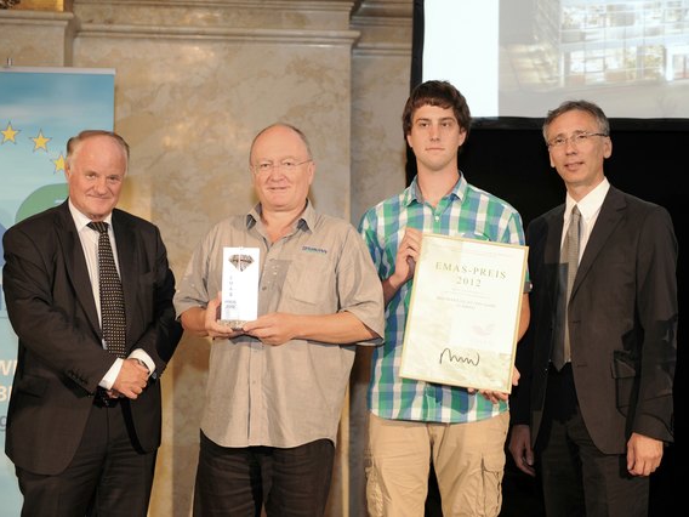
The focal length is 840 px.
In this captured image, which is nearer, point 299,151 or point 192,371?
point 299,151

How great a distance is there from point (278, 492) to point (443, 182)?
3.75ft

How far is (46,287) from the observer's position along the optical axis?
105 inches

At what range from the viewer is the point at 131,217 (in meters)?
2.97

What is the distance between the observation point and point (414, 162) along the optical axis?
4094 mm

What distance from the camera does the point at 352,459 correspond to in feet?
13.1

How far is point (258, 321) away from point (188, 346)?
1508 mm

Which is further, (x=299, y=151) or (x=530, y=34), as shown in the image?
(x=530, y=34)

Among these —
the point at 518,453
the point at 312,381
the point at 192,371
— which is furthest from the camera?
the point at 192,371

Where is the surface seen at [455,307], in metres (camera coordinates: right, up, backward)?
(0.35, -0.15, -2.63)

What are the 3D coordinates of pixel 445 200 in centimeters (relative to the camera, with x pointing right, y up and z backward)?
(34, 19, -282)

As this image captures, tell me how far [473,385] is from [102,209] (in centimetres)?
134

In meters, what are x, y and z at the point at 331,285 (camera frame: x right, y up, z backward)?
(-0.04, -0.09, -2.61)

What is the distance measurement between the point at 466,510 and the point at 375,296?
0.74m

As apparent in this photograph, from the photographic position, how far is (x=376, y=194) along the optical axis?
4141mm

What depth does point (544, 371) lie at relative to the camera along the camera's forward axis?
285 centimetres

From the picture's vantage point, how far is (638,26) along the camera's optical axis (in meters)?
3.89

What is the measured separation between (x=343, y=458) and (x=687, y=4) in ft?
8.58

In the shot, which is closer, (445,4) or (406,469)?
(406,469)

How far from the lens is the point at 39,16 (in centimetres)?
370

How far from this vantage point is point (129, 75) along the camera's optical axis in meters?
3.88

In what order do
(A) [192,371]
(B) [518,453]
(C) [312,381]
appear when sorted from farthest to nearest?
(A) [192,371]
(B) [518,453]
(C) [312,381]

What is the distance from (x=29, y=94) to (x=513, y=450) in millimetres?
2448
